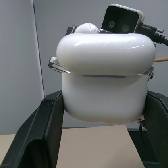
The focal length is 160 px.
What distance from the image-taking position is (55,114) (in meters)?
0.075

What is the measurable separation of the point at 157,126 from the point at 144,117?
0.054 ft

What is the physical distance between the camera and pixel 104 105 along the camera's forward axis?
3.48 inches

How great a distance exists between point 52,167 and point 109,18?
0.587 feet

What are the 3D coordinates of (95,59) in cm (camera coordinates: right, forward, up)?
(0.5, 7.3, 1.1)

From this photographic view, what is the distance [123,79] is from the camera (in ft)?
0.279

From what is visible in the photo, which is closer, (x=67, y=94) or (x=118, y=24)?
(x=67, y=94)

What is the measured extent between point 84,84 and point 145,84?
34 mm

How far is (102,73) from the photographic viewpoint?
0.079m

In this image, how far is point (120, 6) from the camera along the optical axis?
18.8 cm

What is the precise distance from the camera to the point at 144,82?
8.5cm

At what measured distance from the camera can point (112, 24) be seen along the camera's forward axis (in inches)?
7.68

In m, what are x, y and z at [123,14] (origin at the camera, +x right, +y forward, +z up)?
(0.049, 0.192, 0.086)

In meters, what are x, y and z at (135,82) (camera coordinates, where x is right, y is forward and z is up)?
(0.028, 0.084, 0.001)

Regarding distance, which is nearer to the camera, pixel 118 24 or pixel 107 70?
pixel 107 70

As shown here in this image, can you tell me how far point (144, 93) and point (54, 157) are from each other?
0.057 metres

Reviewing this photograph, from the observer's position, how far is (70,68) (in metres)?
0.078

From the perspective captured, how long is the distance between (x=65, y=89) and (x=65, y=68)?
0.050 feet

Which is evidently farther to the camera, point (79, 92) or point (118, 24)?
point (118, 24)

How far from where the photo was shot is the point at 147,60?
2.86 inches
